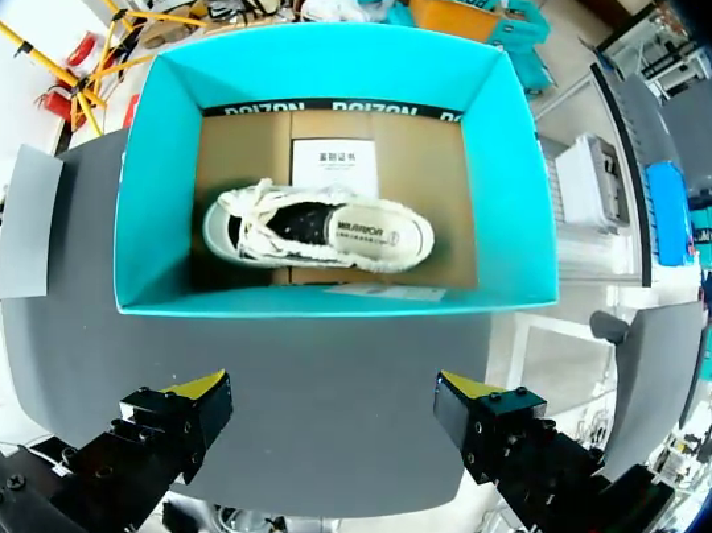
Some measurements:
Q: Find the depth of the teal cardboard shoebox at pixel [156, 165]. A rough figure will do.
A: 9 inches
Q: Find the depth of the white canvas sneaker at pixel [315, 224]. A rough figure will do.
A: 11 inches
Q: Find the depth of the spot at pixel [227, 265]. A rough figure will do.
A: 13 inches
